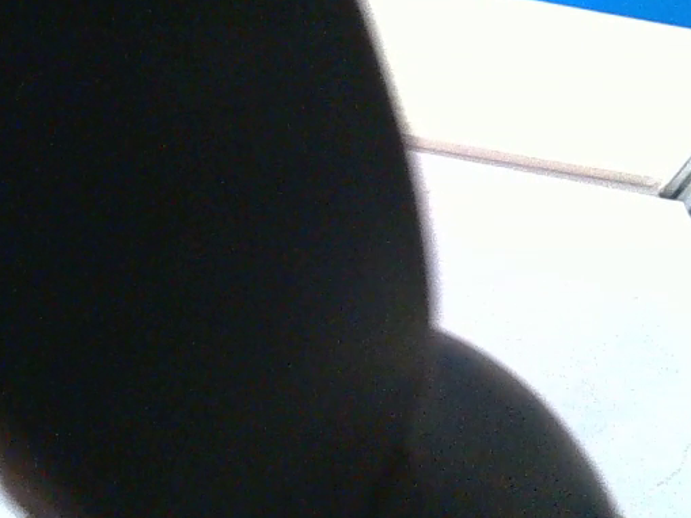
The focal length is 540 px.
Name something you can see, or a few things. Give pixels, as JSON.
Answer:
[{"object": "dark brush", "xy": [159, 285]}]

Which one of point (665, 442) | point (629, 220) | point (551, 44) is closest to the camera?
point (665, 442)

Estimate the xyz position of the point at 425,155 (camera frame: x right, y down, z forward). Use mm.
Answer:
(69, -90, 470)

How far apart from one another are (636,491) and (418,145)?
0.320 meters

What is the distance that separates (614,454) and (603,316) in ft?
0.346

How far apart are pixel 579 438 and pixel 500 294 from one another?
10.6cm

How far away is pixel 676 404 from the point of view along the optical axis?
34.0 cm

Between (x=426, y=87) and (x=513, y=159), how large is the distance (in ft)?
0.374

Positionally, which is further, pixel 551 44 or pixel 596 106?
pixel 596 106

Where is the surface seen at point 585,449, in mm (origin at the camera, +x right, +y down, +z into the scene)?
(136, 108, 306)

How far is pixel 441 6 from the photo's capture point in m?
0.407

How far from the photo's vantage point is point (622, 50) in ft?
1.417

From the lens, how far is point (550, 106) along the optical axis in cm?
46.7

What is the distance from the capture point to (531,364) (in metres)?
0.339

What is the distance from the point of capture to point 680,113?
472 mm

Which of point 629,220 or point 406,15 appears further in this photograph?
point 629,220

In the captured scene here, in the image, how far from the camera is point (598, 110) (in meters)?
0.470

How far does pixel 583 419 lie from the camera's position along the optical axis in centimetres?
32.0
